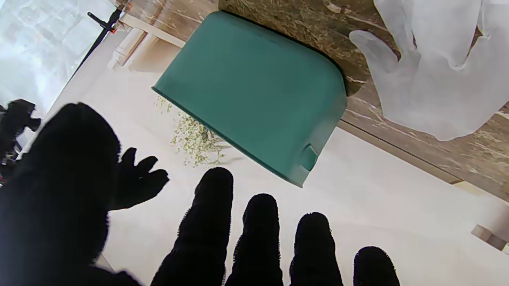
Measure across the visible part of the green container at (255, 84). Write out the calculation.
Physical size ≈ 14.3 cm
Opposite edges: (225, 139), (292, 41)
Apparent size = √((292 - 225)² + (139 - 41)²) = 119 px
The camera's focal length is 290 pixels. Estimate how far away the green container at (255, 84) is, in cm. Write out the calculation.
Distance from the camera = focal length × physical size / apparent size = 290 × 14.3 / 119 = 34.8 cm
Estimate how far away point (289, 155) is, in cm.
34.0
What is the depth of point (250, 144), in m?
0.34
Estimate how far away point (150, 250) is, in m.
0.76
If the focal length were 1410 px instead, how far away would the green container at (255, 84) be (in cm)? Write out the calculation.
Distance from the camera = focal length × physical size / apparent size = 1410 × 14.3 / 119 = 169.4 cm
